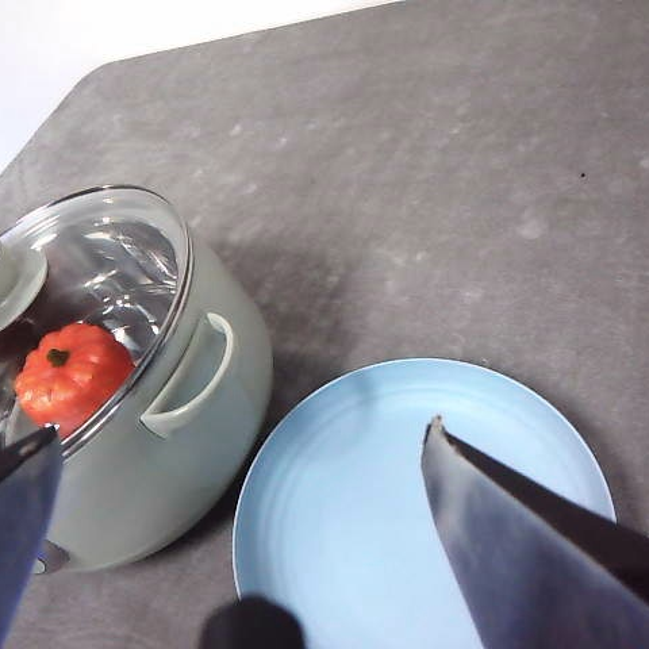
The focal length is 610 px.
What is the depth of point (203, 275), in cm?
36.4
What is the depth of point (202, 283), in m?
0.358
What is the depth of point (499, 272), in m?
0.416
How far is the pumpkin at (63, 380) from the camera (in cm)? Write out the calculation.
Physical size: about 7.5 cm
Edges: (29, 415), (110, 333)
Size in pixels = sqrt((110 - 29)^2 + (415 - 333)^2) = 115 px
Depth = focal length * physical size / size in pixels = 610 * 7.5 / 115 = 39.8 cm
